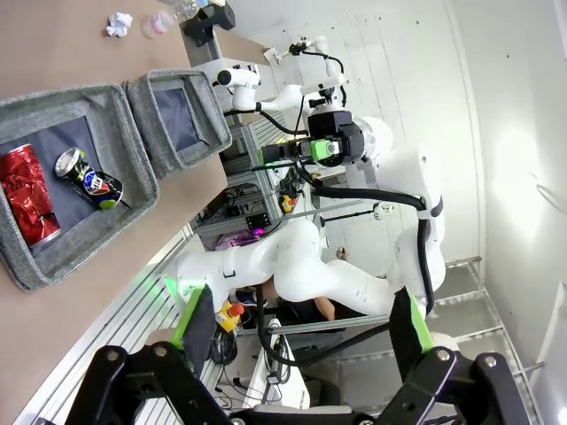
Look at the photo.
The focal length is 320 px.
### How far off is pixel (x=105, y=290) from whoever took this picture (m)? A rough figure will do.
0.45

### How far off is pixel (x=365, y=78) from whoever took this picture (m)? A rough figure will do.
2.97

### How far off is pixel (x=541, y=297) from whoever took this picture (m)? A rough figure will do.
1.94

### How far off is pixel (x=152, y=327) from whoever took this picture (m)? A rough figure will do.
0.72

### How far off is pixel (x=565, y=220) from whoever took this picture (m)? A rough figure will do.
1.53

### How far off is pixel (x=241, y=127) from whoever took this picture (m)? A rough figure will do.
1.72

